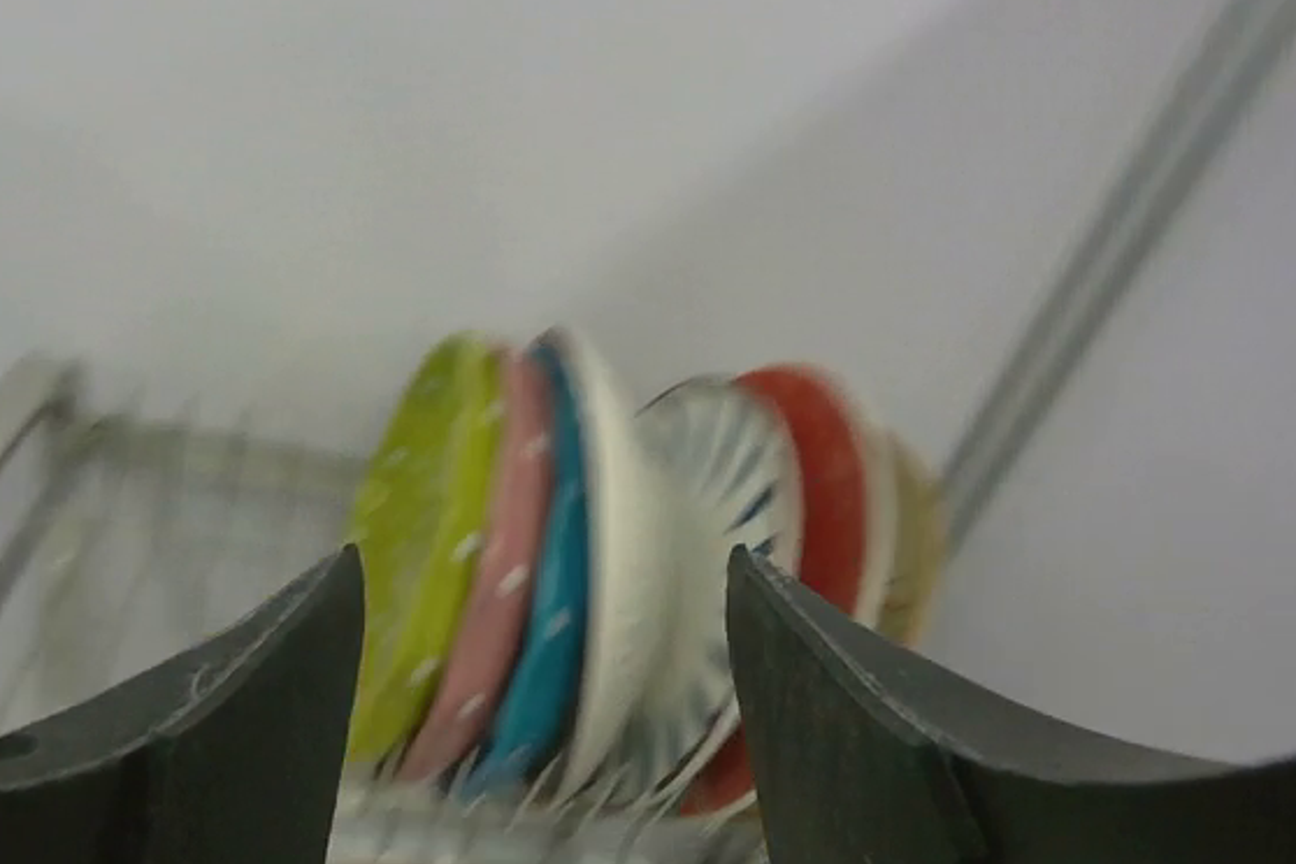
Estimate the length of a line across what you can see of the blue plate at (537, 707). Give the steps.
Actual size: about 14.8 cm
Edge pixels: (512, 785), (573, 391)
Size in the image = sqrt((573 - 512)^2 + (785 - 391)^2) = 399 px
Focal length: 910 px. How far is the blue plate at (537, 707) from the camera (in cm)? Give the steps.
Distance from the camera = focal length * actual size / size in the image = 910 * 14.8 / 399 = 33.8 cm
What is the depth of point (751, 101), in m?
0.44
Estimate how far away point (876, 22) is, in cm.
43.2
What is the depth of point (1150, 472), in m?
0.47
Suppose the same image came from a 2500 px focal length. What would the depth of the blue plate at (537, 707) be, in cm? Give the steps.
Distance from the camera = focal length * actual size / size in the image = 2500 * 14.8 / 399 = 92.7 cm
